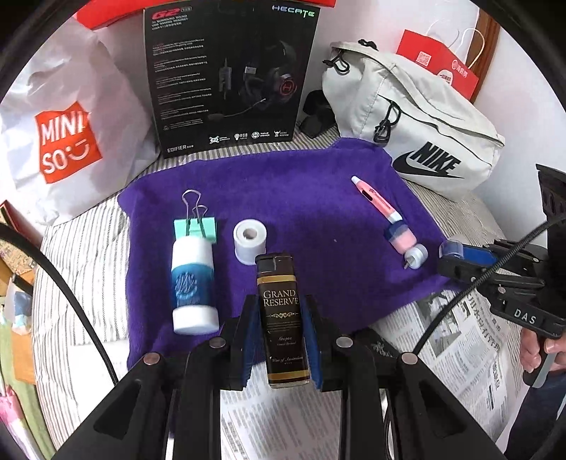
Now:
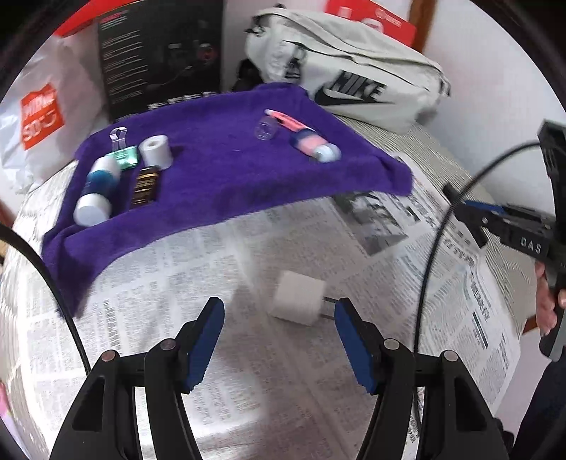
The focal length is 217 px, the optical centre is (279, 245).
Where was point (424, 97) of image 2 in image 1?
[487, 172]
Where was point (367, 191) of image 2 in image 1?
[440, 291]
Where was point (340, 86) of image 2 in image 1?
[421, 157]
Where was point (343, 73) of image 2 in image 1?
[429, 145]
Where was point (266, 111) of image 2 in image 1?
[353, 180]
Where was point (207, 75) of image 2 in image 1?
[281, 112]
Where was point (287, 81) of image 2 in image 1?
[374, 142]
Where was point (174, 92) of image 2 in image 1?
[240, 126]
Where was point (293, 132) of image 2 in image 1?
[383, 216]
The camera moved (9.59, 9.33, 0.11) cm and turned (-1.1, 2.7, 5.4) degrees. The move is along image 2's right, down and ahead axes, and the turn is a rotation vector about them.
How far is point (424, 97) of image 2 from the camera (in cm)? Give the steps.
Match in image 1: (487, 172)
Lens distortion: too large to triangulate
Depth ≈ 25.7 cm
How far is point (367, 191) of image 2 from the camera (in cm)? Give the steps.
Match in image 1: (440, 291)
Lens distortion: too large to triangulate
Depth ≈ 22.1 cm
